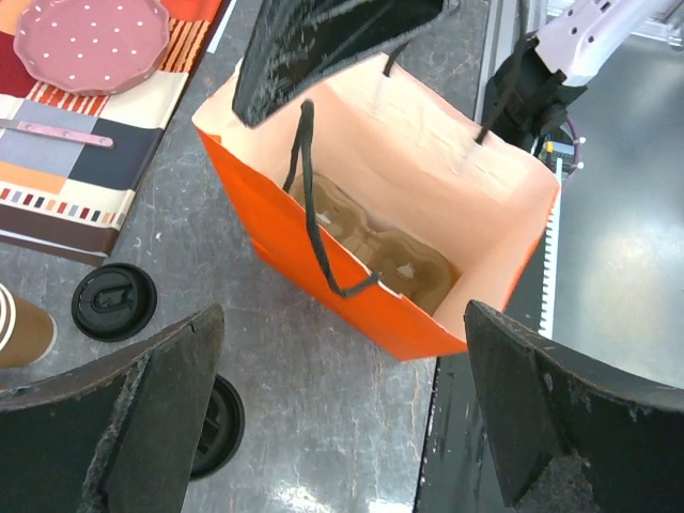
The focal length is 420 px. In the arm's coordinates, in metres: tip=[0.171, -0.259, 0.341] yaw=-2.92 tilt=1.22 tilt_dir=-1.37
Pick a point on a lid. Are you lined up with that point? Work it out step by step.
Lid: at (114, 298)
Where the gripper would land if it went straight down: (336, 376)
Error right in the image ≈ -0.243 m
Error up in the image ≈ 0.080 m
Image right, in the arm's axes = (cos(yaw), sin(yaw)) = (cos(-2.92), sin(-2.92)) = (-0.976, -0.220)
Image up, in the arm's axes = (-sin(yaw), cos(yaw)) = (0.220, -0.976)
Move = error right · image right + error up · image up = -0.243 · (-0.976, -0.220) + 0.080 · (0.220, -0.976) = (0.255, -0.025) m
Goal = tip + move = (0.171, -0.259) + (0.255, -0.025) = (0.426, -0.284) m
Length of the move = √(0.255² + (-0.025)²) = 0.256 m
Lined up (within 0.02 m)? 0.256 ≥ 0.02, so no
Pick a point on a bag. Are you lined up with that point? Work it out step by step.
Bag: at (390, 143)
Where the gripper would land if it went straight down: (336, 376)
Error right in the image ≈ 0.043 m
Error up in the image ≈ 0.173 m
Image right, in the arm's axes = (cos(yaw), sin(yaw)) = (cos(-2.92), sin(-2.92)) = (-0.976, -0.220)
Image up, in the arm's axes = (-sin(yaw), cos(yaw)) = (0.220, -0.976)
Move = error right · image right + error up · image up = 0.043 · (-0.976, -0.220) + 0.173 · (0.220, -0.976) = (-0.004, -0.178) m
Goal = tip + move = (0.171, -0.259) + (-0.004, -0.178) = (0.167, -0.437) m
Length of the move = √((-0.004)² + (-0.178)²) = 0.178 m
Lined up (within 0.02 m)? 0.178 ≥ 0.02, so no
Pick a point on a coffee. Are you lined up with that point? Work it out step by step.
Coffee: at (27, 326)
Where the gripper would land if it went straight down: (336, 376)
Error right in the image ≈ -0.294 m
Error up in the image ≈ 0.041 m
Image right, in the arm's axes = (cos(yaw), sin(yaw)) = (cos(-2.92), sin(-2.92)) = (-0.976, -0.220)
Image up, in the arm's axes = (-sin(yaw), cos(yaw)) = (0.220, -0.976)
Move = error right · image right + error up · image up = -0.294 · (-0.976, -0.220) + 0.041 · (0.220, -0.976) = (0.296, 0.025) m
Goal = tip + move = (0.171, -0.259) + (0.296, 0.025) = (0.467, -0.234) m
Length of the move = √(0.296² + 0.025²) = 0.297 m
Lined up (within 0.02 m)? 0.297 ≥ 0.02, so no
